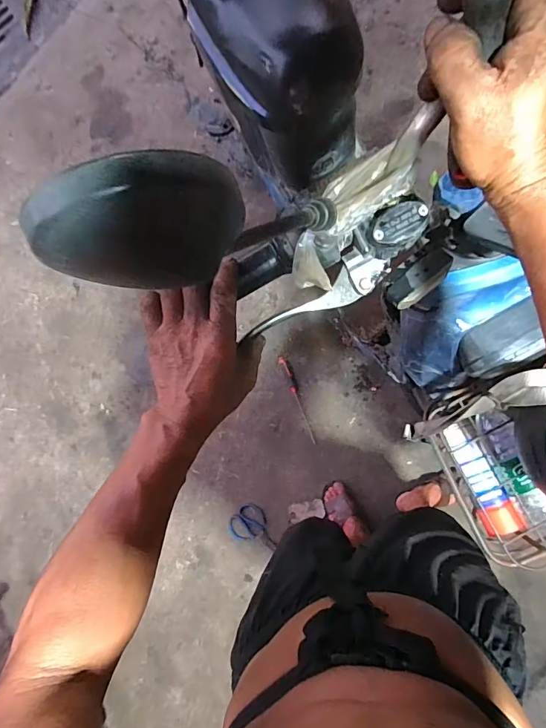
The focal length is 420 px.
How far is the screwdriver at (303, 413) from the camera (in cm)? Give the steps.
Edges: (280, 356), (316, 443)
Real size across the line of sight ≈ 30.6 cm
Size in pixels = √((316 - 280)² + (443 - 356)²) = 94 px
Distance from the camera = focal length · real size / size in pixels = 420 · 30.6 / 94 = 136.7 cm
